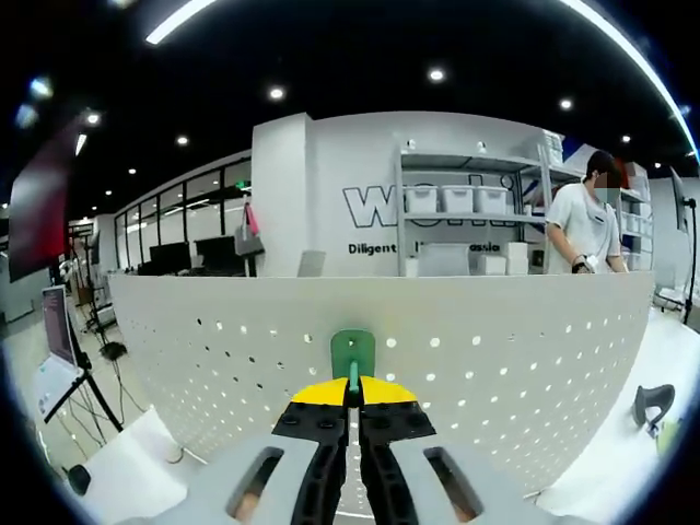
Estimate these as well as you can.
The image puts the green hook located at (352, 352) at a depth of 0.12 meters.
The actual distance between the point at (289, 168) and the plate located at (503, 361) is close to 2.60 meters.
Between the point at (283, 237) and the plate located at (503, 361), the one closer to the camera is the plate located at (503, 361).
For the point at (291, 322) versus the point at (191, 417), the deeper object is the point at (191, 417).
